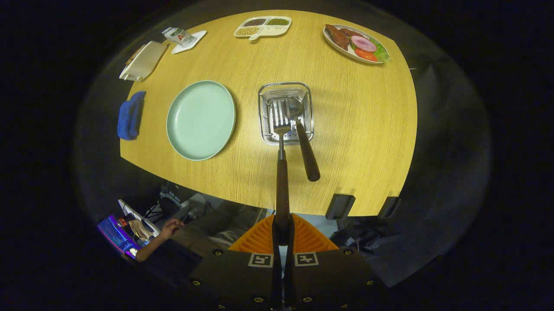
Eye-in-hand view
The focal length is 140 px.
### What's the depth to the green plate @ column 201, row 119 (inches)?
11.5

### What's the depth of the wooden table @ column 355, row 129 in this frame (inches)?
10.6

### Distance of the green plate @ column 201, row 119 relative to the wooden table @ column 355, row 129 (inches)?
14.0

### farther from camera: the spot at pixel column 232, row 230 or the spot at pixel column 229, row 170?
spot at pixel column 232, row 230

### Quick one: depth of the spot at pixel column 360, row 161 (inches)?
11.1

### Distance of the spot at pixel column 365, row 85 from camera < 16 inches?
yes

